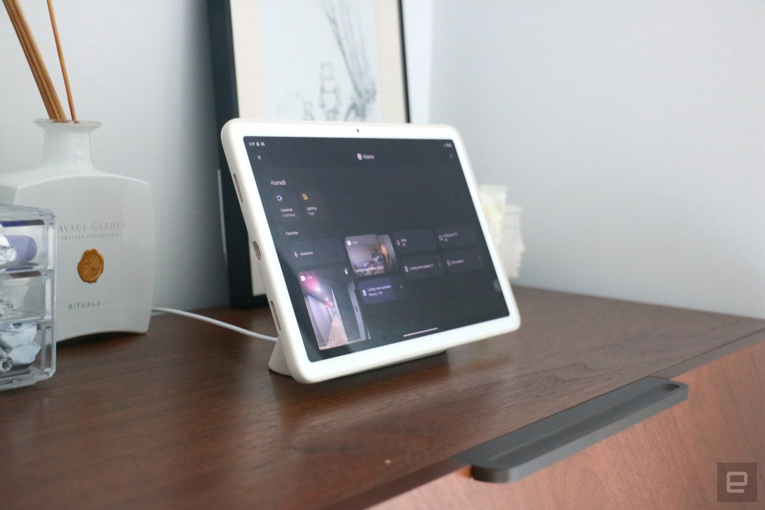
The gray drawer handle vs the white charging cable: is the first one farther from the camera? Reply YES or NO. NO
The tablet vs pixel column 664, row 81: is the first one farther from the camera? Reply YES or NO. NO
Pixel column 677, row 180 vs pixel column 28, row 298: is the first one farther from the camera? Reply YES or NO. YES
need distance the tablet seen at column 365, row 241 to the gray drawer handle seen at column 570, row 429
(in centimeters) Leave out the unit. 19.2
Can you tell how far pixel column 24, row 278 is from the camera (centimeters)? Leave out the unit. 58.2
